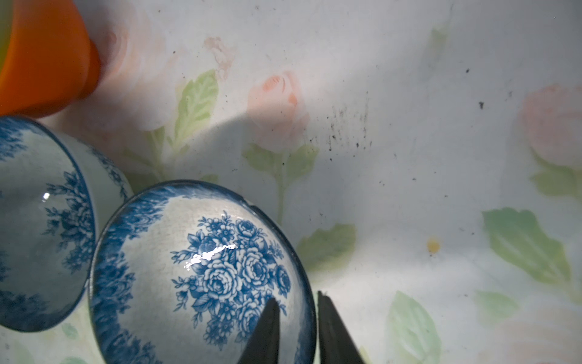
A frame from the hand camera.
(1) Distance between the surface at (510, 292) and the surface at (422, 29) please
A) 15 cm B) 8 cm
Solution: A)
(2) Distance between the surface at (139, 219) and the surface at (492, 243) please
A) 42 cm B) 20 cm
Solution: B)
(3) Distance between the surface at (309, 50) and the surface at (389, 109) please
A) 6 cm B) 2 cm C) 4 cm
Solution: A)
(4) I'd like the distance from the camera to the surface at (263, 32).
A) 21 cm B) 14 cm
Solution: B)
